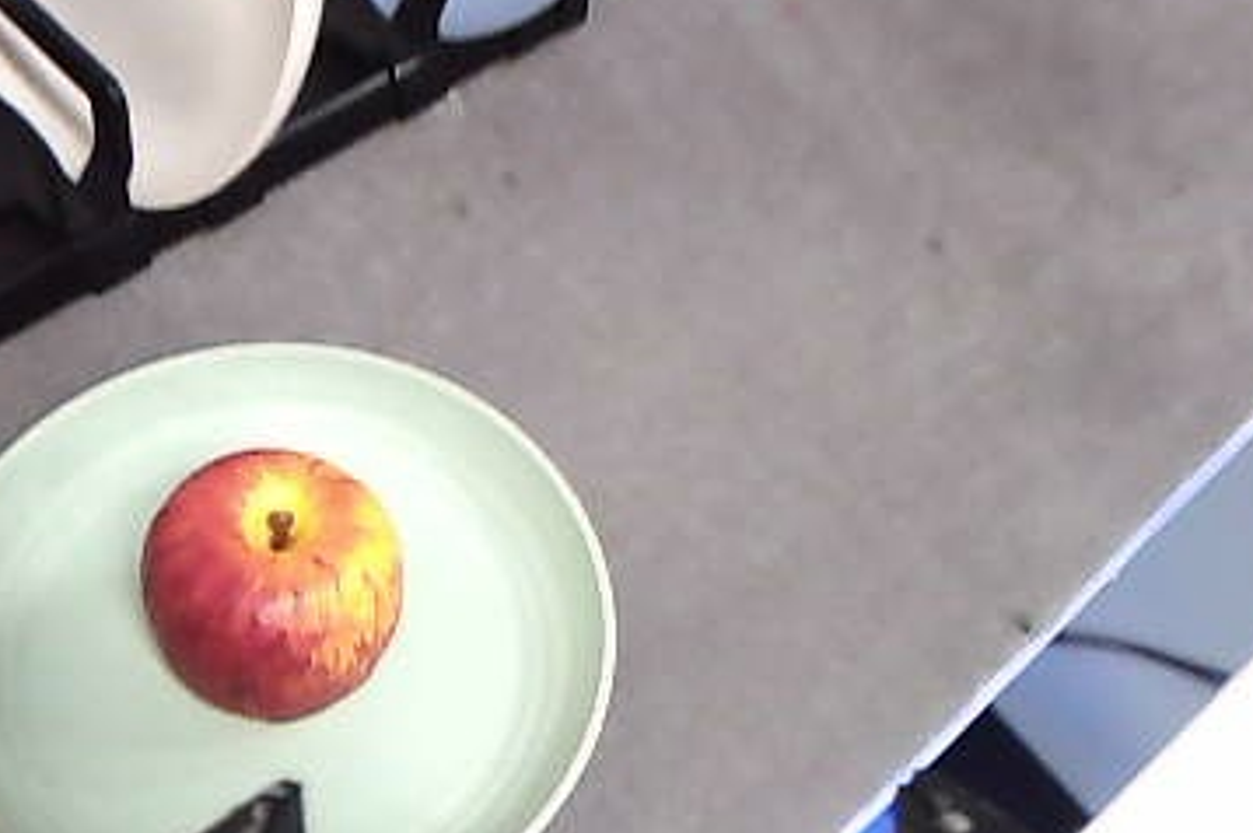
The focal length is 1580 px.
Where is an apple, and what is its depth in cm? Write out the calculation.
Position in the image: (271, 551)
Edge pixels: (271, 449), (271, 719)
Size in pixels = 719 − 449 = 270 px
Actual size ≈ 7.6 cm
Distance = focal length × actual size / size in pixels = 1580 × 7.6 / 270 = 44.5 cm
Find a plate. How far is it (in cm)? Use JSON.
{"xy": [75, 761], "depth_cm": 45.9}
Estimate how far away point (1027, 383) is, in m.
0.584
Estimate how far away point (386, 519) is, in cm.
45.8
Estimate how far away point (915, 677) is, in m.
0.515
